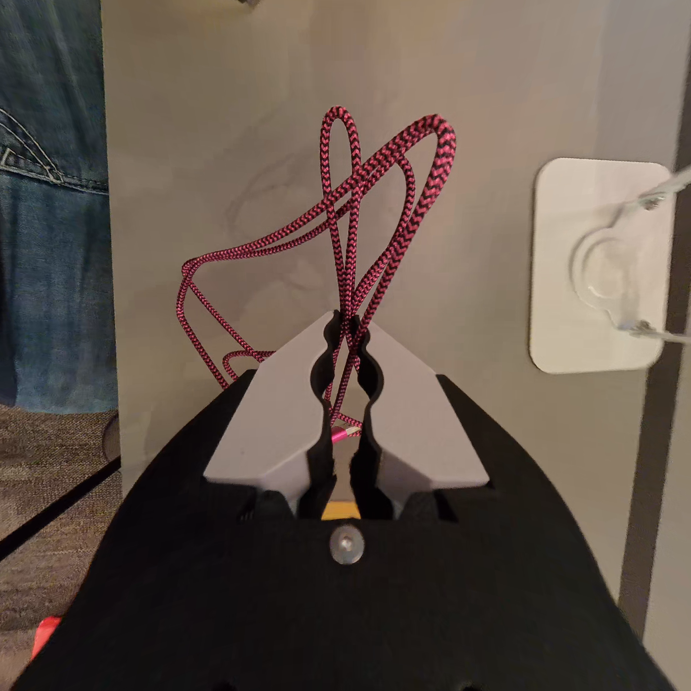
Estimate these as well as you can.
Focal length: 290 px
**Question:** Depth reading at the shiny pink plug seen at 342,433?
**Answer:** about 0.201 metres

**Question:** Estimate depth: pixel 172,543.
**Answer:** about 0.053 metres

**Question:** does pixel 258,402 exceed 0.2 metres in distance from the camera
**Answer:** nope

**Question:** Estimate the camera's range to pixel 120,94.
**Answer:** about 0.244 metres

